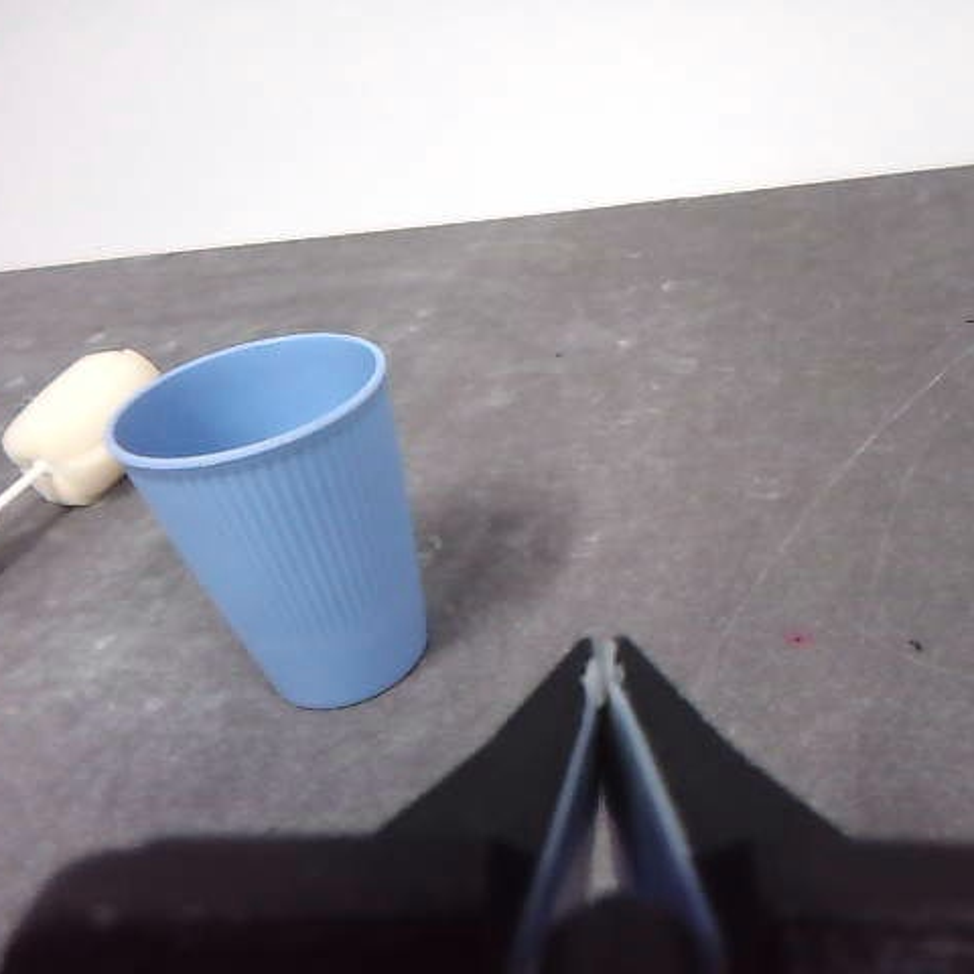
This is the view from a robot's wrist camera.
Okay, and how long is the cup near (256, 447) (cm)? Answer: I'd put the cup near (256, 447) at 12.0 cm.
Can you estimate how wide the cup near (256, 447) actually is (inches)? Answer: I'd say 2.6 in.
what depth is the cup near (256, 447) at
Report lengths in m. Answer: 0.234 m, roughly.
